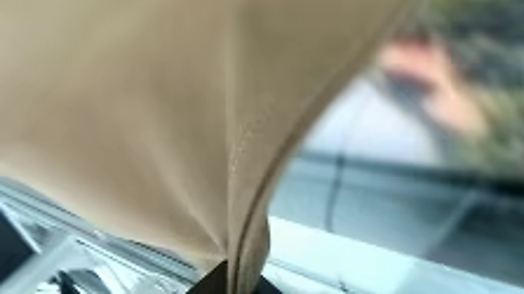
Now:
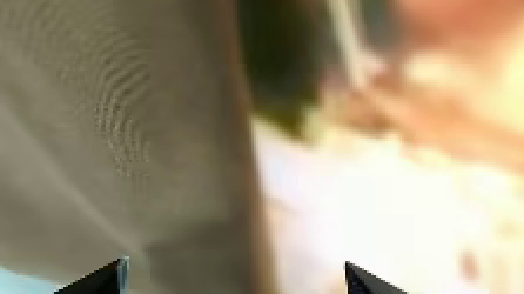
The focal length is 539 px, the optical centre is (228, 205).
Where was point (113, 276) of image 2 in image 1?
on the gripper
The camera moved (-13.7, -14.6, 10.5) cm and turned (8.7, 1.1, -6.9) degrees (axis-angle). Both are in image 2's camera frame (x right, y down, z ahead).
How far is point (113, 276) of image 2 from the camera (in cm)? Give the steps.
Same point in image 1: it moves with the camera, so can't triangulate
Depth ≈ 18.3 cm
